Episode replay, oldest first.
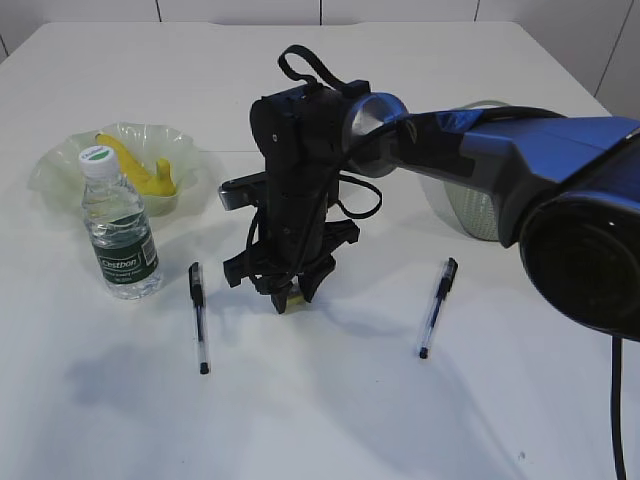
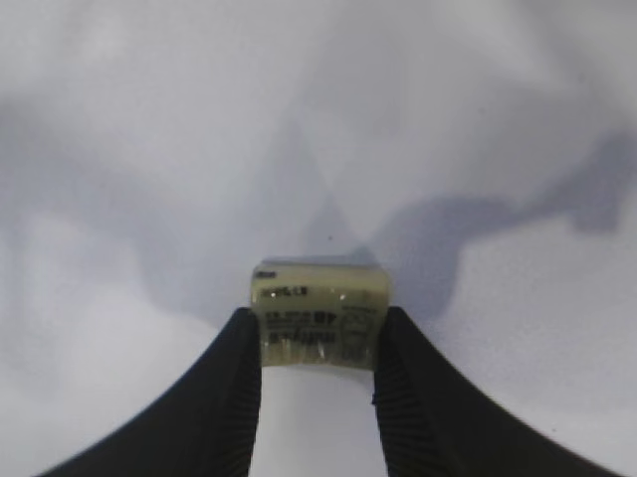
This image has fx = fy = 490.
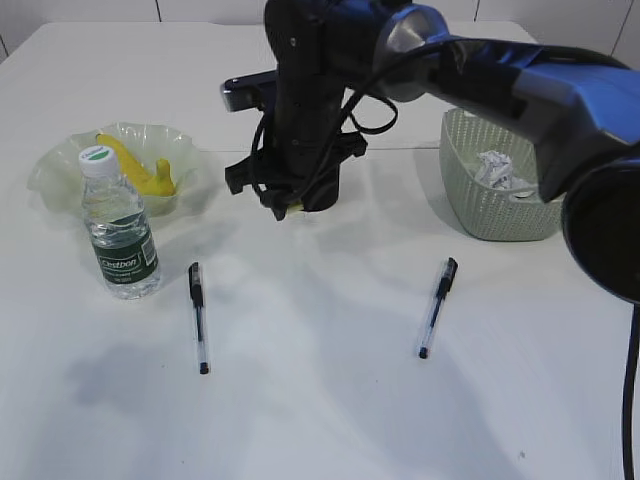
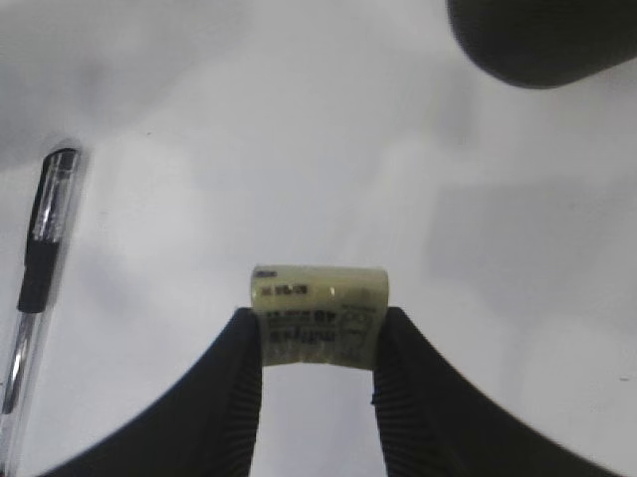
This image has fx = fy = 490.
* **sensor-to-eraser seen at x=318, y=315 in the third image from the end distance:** 11.2 cm
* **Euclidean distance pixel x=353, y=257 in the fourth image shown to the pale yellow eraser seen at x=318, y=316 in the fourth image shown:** 9.6 cm
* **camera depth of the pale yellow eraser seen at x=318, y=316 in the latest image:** 11.3 cm
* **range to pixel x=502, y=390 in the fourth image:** 21.2 cm
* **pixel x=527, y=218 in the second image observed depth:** 11.6 cm
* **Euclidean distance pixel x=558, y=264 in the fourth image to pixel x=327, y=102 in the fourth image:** 11.9 cm
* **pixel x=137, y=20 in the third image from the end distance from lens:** 10.5 cm
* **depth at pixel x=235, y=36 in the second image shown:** 10.5 cm
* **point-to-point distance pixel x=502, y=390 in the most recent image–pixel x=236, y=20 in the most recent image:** 19.2 cm
